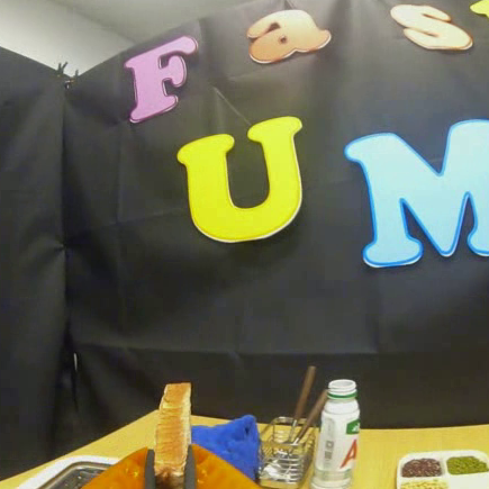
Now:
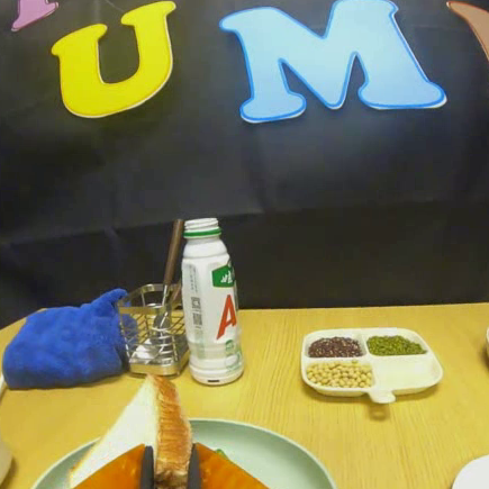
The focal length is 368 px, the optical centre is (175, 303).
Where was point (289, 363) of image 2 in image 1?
[387, 481]
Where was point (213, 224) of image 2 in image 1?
[351, 388]
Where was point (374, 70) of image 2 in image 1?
[483, 212]
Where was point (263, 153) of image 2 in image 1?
[381, 297]
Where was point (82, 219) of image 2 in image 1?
[207, 335]
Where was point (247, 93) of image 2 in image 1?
[370, 235]
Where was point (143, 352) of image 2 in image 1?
[272, 471]
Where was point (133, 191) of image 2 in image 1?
[259, 316]
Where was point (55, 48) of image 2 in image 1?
[181, 155]
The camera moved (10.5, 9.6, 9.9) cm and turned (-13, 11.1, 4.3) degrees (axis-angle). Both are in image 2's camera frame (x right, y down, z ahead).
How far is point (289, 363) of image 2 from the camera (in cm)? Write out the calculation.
Same point in image 1: (387, 481)
Lens distortion: too large to triangulate
Depth ≈ 43.5 cm
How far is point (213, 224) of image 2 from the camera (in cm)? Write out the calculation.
Same point in image 1: (351, 388)
Lens distortion: too large to triangulate
Depth ≈ 37.7 cm
